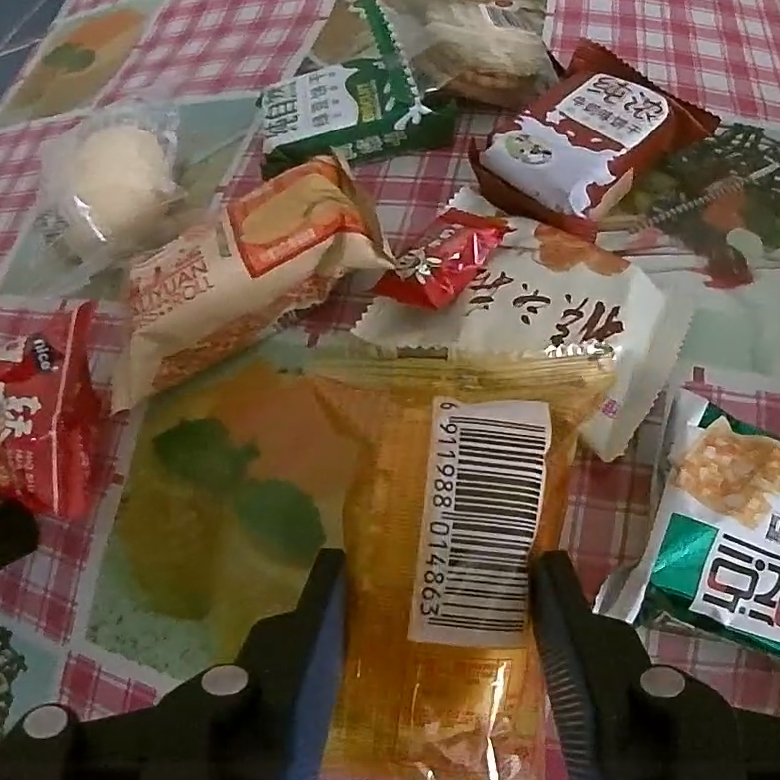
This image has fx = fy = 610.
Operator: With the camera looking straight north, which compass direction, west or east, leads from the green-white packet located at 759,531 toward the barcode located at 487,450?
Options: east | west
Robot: west
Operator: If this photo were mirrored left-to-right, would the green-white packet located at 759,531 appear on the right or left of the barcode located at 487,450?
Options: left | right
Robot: left
